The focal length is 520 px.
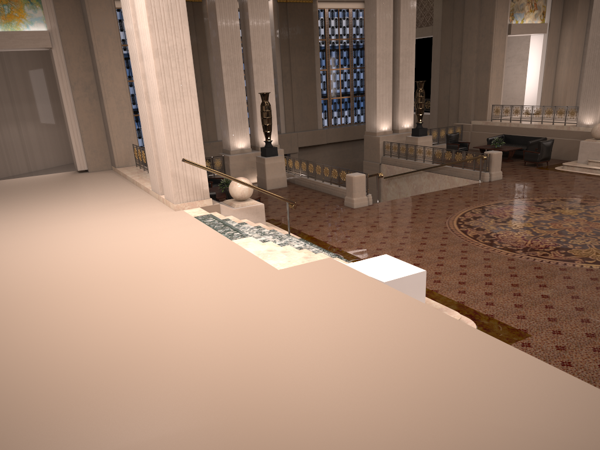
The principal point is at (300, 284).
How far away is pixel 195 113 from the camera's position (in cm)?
935

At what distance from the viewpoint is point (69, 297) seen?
598 centimetres

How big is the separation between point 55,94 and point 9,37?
775 centimetres

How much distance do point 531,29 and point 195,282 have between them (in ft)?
69.0

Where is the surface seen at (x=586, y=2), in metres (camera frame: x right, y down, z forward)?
(11.81, -11.60, 21.25)

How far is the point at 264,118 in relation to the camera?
1534 cm

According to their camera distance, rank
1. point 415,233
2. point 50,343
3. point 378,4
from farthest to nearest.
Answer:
point 378,4, point 415,233, point 50,343

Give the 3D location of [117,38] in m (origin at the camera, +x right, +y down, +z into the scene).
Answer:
(-4.75, -6.40, 13.44)

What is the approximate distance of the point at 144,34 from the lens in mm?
8836

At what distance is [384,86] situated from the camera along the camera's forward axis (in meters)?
18.6

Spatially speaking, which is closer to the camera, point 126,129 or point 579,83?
point 126,129

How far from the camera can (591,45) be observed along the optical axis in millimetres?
16166

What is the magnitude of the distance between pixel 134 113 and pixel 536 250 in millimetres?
17880

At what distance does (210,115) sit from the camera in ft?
74.2

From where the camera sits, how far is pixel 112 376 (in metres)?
4.29

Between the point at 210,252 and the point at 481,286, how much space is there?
4176 millimetres

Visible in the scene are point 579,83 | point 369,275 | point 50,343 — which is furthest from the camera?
point 579,83

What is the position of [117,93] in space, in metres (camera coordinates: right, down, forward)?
(-4.89, -5.11, 13.82)

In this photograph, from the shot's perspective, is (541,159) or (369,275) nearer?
(369,275)

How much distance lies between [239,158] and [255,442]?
1411 cm

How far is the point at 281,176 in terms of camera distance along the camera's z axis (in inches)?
627

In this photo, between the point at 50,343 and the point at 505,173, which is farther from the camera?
the point at 505,173

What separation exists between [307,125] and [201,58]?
19.2 feet
